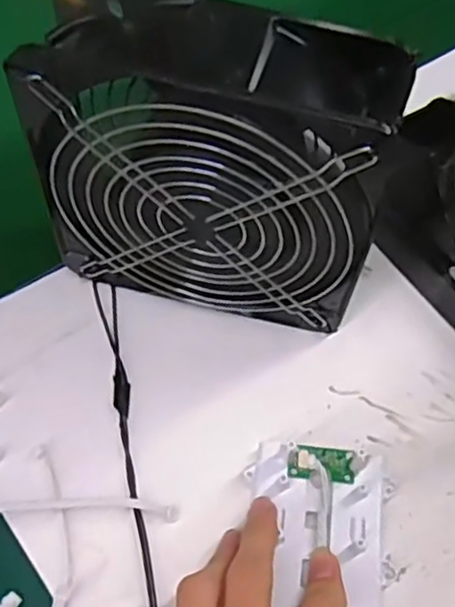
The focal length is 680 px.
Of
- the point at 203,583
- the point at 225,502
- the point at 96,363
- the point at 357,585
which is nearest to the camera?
the point at 203,583

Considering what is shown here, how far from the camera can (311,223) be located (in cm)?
28.4

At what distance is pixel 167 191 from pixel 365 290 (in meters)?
0.142

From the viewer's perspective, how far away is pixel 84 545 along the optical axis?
0.303 metres

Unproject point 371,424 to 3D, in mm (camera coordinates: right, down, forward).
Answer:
(73, 61, 338)

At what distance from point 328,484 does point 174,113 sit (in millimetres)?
175

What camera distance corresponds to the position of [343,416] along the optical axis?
0.340m

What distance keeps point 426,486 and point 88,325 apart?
190 millimetres

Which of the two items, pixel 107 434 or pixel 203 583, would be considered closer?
pixel 203 583

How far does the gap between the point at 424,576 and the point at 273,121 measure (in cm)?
20.8

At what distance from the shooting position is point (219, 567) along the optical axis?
261mm

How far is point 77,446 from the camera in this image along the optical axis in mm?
326

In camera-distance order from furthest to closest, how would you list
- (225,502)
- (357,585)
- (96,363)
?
1. (96,363)
2. (225,502)
3. (357,585)

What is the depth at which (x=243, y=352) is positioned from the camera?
36.2 centimetres

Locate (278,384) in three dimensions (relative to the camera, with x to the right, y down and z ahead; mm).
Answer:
(26, 42, 352)

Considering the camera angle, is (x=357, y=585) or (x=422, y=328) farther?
(x=422, y=328)

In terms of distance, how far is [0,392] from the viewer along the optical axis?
343 mm

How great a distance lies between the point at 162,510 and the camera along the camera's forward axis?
12.28 inches

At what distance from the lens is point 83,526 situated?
1.007 ft

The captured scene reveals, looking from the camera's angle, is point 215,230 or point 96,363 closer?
point 215,230

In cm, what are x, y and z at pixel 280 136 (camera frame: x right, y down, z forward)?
(1.9, -6.1, 25.1)

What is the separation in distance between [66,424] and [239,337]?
0.327 ft

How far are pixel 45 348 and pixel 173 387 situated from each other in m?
0.069
